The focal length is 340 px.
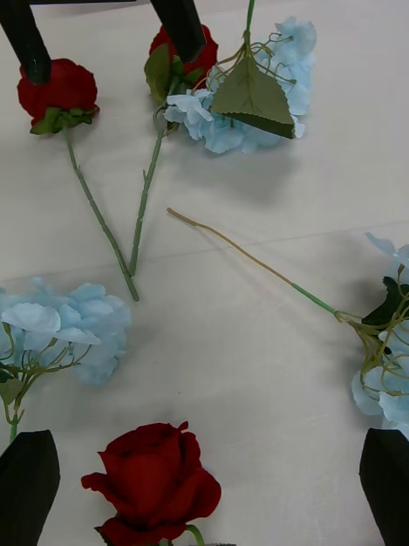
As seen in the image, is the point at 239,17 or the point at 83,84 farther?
the point at 239,17

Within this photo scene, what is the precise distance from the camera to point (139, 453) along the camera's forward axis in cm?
23.2

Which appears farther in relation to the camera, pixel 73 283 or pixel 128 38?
pixel 128 38

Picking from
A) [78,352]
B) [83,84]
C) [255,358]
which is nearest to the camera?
[78,352]

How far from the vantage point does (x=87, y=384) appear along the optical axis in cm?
31.1

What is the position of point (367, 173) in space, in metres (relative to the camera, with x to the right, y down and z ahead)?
(0.178, -0.109, 0.373)

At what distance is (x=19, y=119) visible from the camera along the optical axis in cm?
44.3

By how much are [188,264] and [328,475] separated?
21.9 centimetres

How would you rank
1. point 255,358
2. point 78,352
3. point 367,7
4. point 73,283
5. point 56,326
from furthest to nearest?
point 367,7 → point 73,283 → point 255,358 → point 78,352 → point 56,326

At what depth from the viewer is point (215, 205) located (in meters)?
0.371

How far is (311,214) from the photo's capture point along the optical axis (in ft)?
1.177

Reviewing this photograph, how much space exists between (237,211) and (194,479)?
0.820 feet

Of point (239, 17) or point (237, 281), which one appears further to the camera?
point (239, 17)

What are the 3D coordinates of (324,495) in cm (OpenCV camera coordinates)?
(9.4, 17.5, 26.7)

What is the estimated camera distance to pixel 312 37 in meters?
0.366

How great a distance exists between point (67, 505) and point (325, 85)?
521 millimetres

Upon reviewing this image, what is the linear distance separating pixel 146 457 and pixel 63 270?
210mm

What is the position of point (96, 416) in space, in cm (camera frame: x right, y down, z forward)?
(-9.6, 12.7, 30.1)

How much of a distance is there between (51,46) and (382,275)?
1.786 feet

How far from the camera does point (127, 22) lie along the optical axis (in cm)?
50.1

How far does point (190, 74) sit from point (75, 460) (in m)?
0.415

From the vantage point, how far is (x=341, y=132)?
15.60 inches

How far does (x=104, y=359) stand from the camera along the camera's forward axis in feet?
0.942
